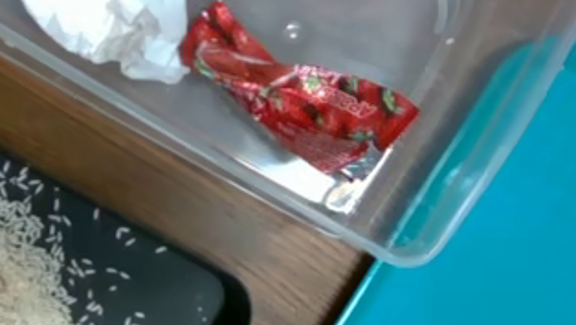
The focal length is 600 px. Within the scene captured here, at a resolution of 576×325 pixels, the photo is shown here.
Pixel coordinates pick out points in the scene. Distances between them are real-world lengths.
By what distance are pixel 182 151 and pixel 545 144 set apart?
8.88 inches

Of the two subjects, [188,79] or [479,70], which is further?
[479,70]

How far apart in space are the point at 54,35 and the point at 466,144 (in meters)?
0.246

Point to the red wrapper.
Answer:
(303, 98)

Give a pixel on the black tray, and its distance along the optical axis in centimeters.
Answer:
(178, 316), 35.0 centimeters

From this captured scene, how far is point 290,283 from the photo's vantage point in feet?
1.207

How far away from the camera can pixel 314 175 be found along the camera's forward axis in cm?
36.9

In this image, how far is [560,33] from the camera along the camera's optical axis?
28.7 centimetres

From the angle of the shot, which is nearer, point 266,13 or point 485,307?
point 266,13

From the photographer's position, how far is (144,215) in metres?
0.348

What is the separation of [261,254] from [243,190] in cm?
4.2

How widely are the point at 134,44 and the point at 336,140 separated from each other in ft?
0.372

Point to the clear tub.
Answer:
(470,105)

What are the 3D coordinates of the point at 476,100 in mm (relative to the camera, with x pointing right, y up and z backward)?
(110, 36, -380)

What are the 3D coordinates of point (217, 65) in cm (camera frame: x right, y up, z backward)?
(-4.0, 5.3, -32.9)

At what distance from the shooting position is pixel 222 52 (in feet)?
1.113

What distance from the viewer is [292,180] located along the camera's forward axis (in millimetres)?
366

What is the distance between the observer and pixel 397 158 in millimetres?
380

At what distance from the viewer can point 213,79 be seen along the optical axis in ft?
1.069
